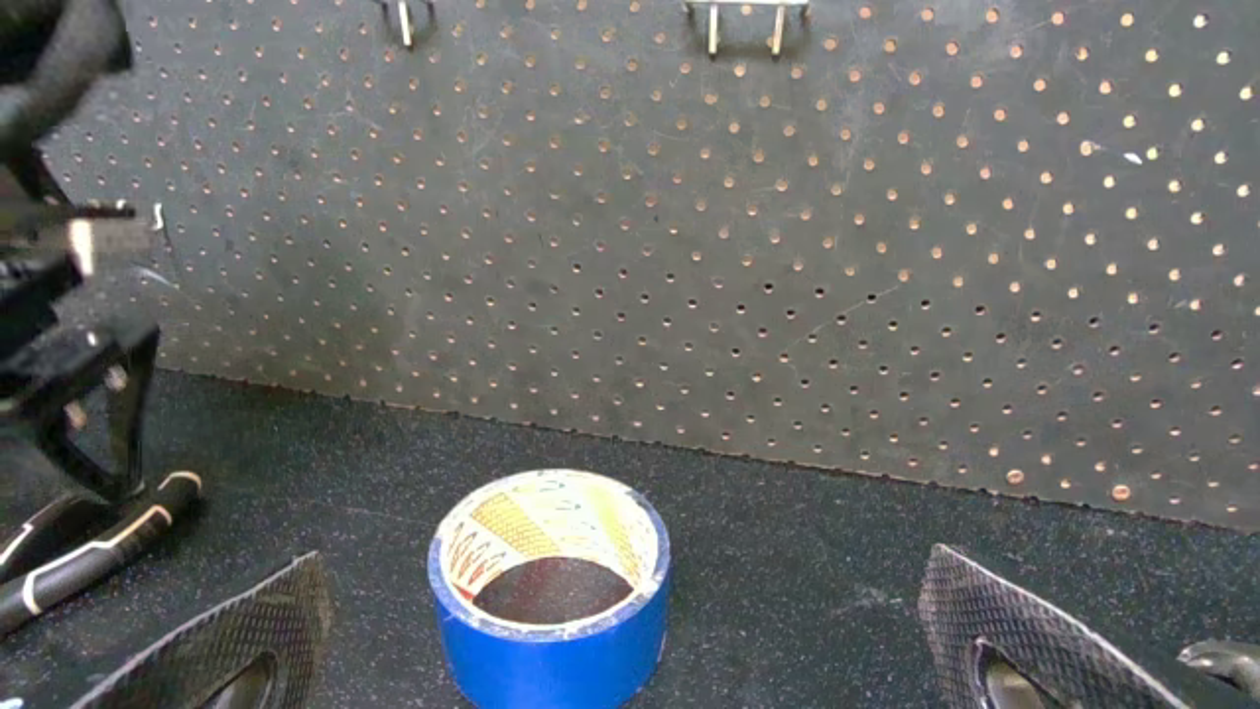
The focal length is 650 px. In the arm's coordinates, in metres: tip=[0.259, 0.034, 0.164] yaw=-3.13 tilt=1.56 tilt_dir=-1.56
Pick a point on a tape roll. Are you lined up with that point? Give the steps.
Tape roll: pixel (554, 538)
Going straight down, the gripper lands: below the image
Error right in the image: about -0.033 m
Error up in the image: about 0.146 m
Image right, in the arm's axes = (cos(yaw), sin(yaw)) = (cos(-3.13), sin(-3.13)) = (-1.000, -0.012)
Image up, in the arm's axes = (-sin(yaw), cos(yaw)) = (0.012, -1.000)
Move = error right * image right + error up * image up = -0.033 * (-1.000, -0.012) + 0.146 * (0.012, -1.000) = (0.035, -0.146) m
Goal = tip + move = (0.259, 0.034) + (0.035, -0.146) = (0.294, -0.112) m
Length of the move = sqrt(0.035^2 + (-0.146)^2) = 0.150 m
Lined up (within 0.02 m)? 0.150 >= 0.02, so no
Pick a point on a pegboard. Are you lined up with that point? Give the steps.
Pegboard: pixel (873, 255)
Going straight down, the gripper lands: below the image
Error right in the image: about 0.116 m
Error up in the image: about 0.230 m
Image right, in the arm's axes = (cos(yaw), sin(yaw)) = (cos(-3.13), sin(-3.13)) = (-1.000, -0.012)
Image up, in the arm's axes = (-sin(yaw), cos(yaw)) = (0.012, -1.000)
Move = error right * image right + error up * image up = 0.116 * (-1.000, -0.012) + 0.230 * (0.012, -1.000) = (-0.113, -0.231) m
Goal = tip + move = (0.259, 0.034) + (-0.113, -0.231) = (0.146, -0.197) m
Length of the move = sqrt((-0.113)^2 + (-0.231)^2) = 0.257 m
Lined up (within 0.02 m)? 0.257 >= 0.02, so no
